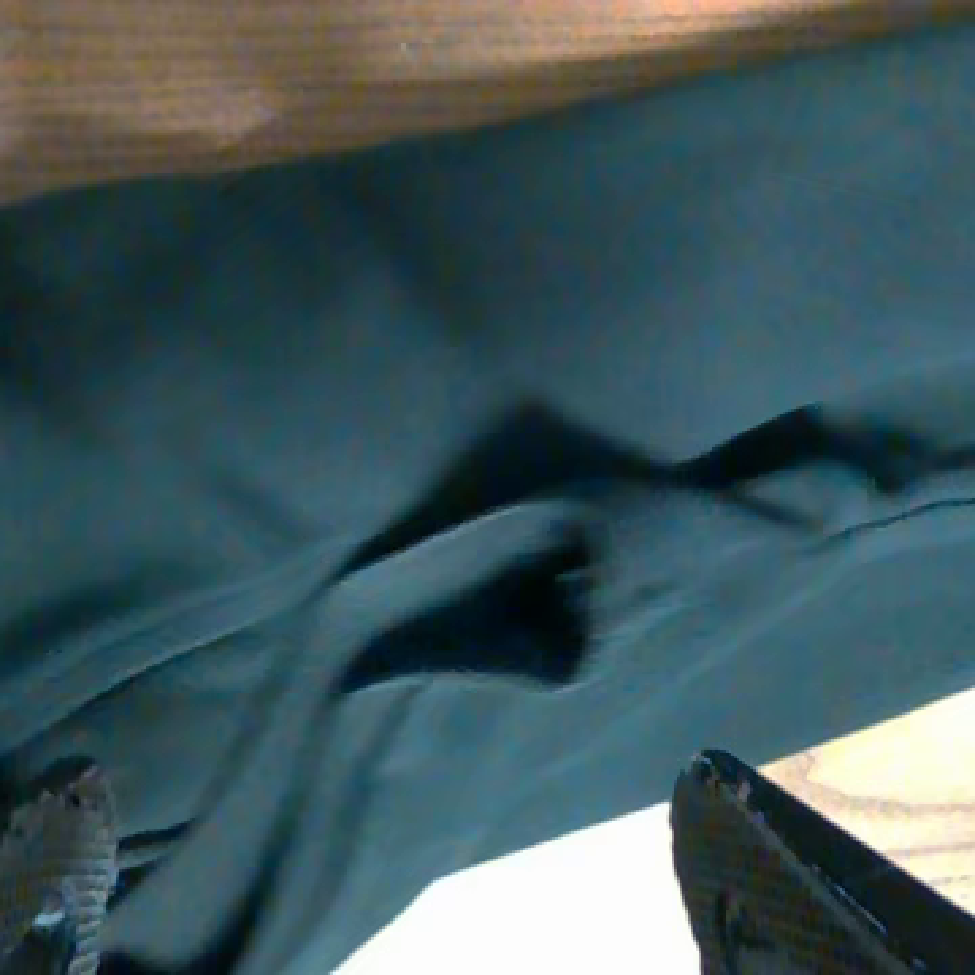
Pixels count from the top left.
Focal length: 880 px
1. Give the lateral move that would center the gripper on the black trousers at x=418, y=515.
Right by 0.5 centimetres
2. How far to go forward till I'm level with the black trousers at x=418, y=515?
8.6 centimetres
